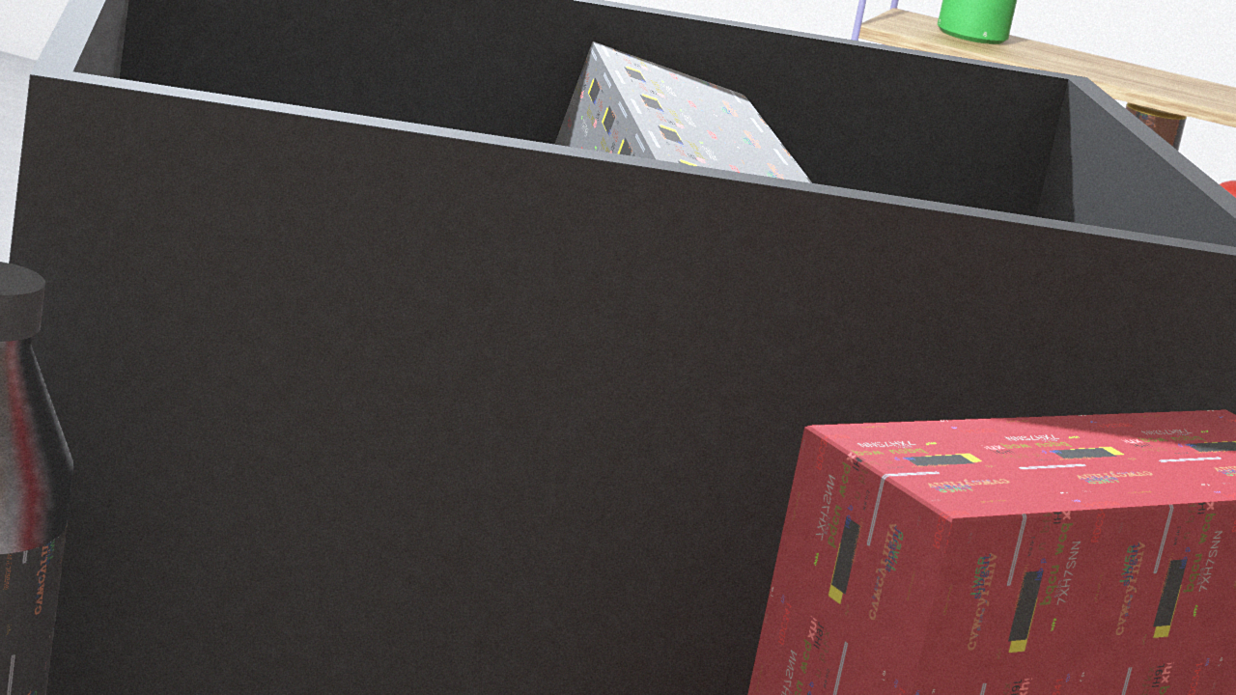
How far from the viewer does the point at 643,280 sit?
75.1 centimetres

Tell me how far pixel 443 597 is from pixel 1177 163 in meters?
0.299

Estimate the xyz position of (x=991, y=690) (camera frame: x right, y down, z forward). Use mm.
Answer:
(95, 87, 656)

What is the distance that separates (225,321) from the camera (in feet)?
2.437

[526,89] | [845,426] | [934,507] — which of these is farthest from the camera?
[526,89]

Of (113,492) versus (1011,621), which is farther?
(113,492)

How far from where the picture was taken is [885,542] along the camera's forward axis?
649 millimetres

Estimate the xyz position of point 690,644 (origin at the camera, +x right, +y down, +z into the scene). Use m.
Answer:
(0.022, 0.091, 0.790)

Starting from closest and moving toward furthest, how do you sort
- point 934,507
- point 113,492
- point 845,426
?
1. point 934,507
2. point 845,426
3. point 113,492

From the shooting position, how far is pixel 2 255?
3.515 meters

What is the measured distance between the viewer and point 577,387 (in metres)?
0.760

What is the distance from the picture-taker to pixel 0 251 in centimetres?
352.9

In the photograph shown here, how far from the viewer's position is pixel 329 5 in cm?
96.7

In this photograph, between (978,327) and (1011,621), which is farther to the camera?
(978,327)

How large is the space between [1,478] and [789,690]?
0.709 feet

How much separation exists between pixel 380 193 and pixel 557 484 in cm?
10.3

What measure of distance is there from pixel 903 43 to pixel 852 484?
215.5 cm

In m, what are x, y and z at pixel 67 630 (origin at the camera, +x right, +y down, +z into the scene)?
(-0.163, 0.084, 0.768)

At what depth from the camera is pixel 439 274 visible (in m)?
0.745

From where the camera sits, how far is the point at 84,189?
2.383 ft

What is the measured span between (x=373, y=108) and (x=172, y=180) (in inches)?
10.19

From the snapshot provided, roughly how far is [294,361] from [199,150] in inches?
2.67

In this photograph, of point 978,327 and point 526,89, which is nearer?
point 978,327
